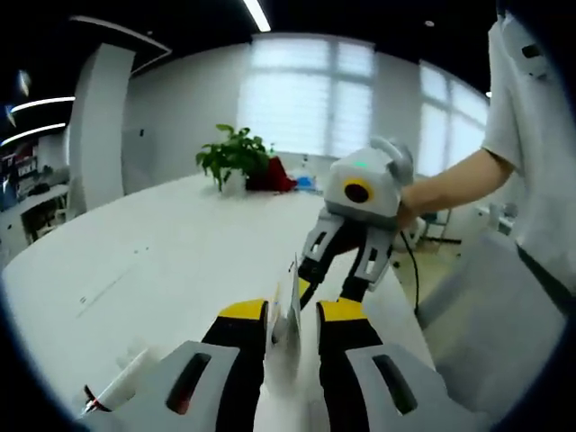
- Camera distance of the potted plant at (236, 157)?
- 810 millimeters
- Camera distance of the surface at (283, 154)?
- 2324 millimeters
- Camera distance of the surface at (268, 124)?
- 2218 millimeters
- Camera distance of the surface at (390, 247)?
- 171 millimeters
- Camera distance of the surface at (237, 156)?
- 812 millimeters
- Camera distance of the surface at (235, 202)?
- 784 millimeters
